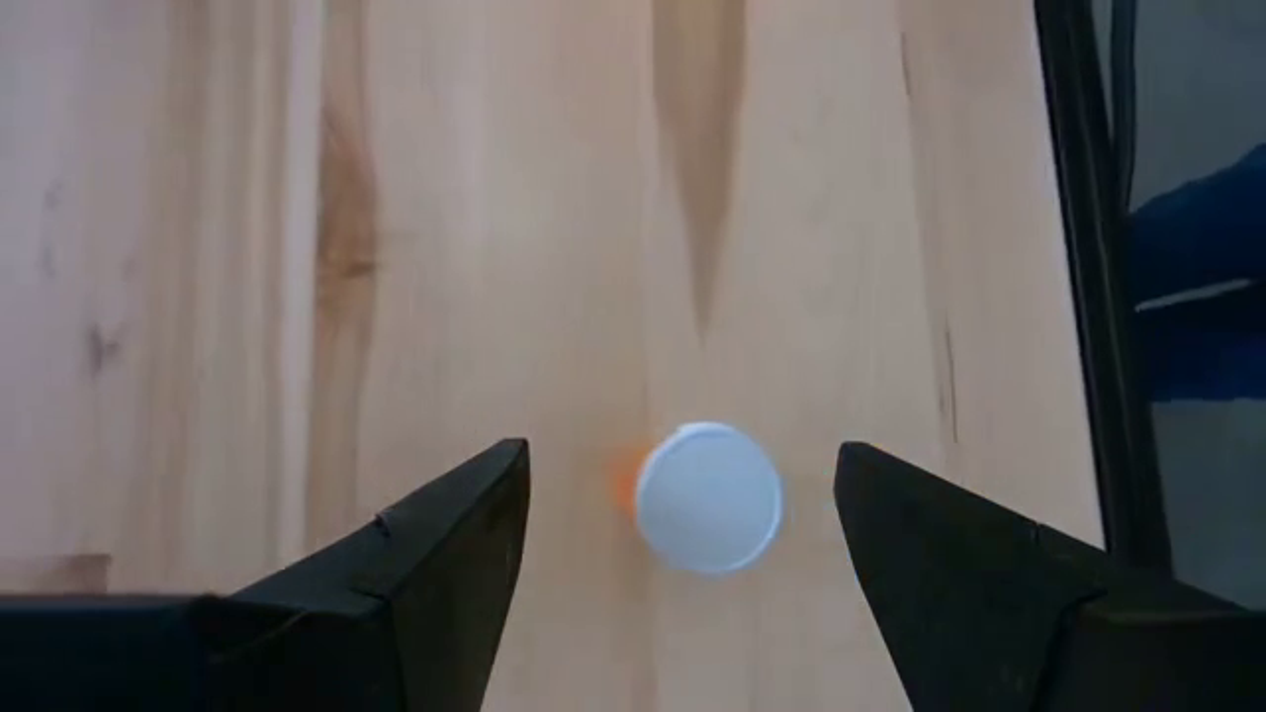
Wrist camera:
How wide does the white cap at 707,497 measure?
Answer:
Something like 2.7 centimetres.
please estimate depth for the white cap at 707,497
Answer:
11.5 centimetres, roughly.
